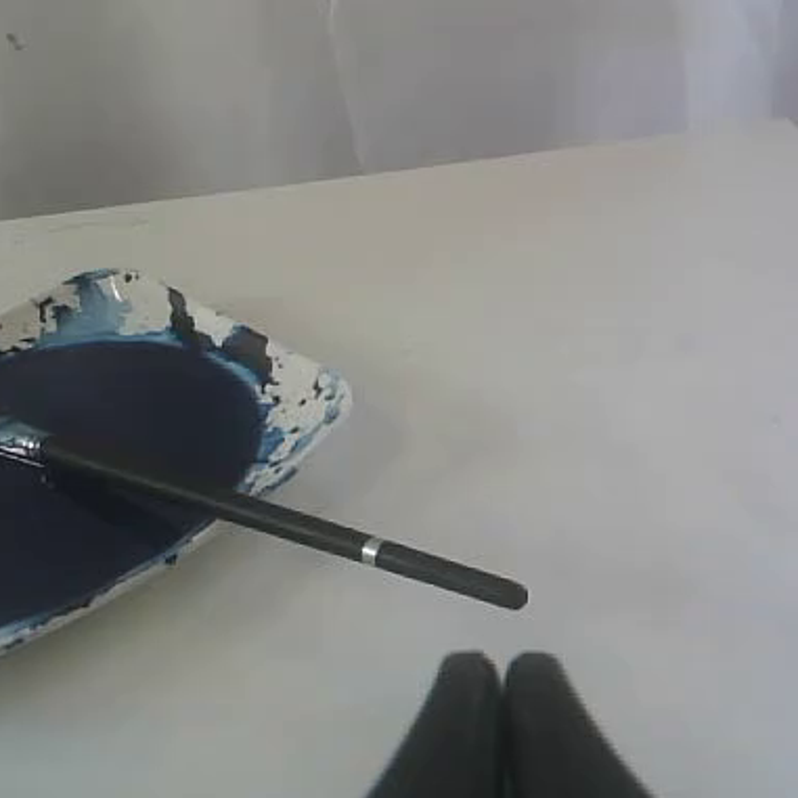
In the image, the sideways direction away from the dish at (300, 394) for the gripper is right.
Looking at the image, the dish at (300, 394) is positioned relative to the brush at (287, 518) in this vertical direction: up.
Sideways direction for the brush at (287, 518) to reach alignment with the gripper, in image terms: right.
